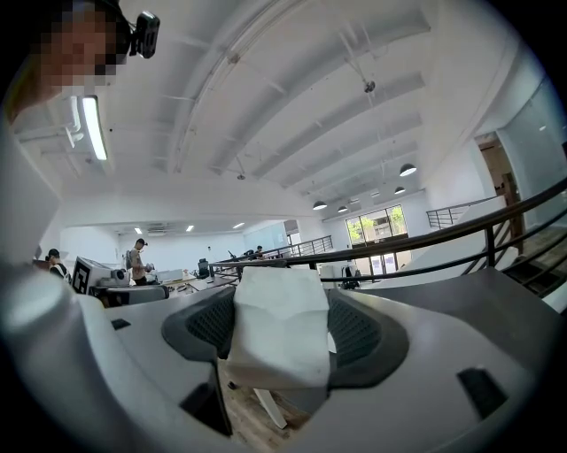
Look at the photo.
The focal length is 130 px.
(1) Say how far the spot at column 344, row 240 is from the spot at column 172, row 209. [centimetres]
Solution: 775.1 cm
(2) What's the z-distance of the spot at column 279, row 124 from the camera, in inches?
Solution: 109.5 in
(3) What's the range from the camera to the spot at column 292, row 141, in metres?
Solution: 3.486 m
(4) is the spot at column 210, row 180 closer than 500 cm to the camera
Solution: Yes
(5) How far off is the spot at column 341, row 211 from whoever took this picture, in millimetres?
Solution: 7017 mm
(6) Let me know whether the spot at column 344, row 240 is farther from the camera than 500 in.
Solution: No
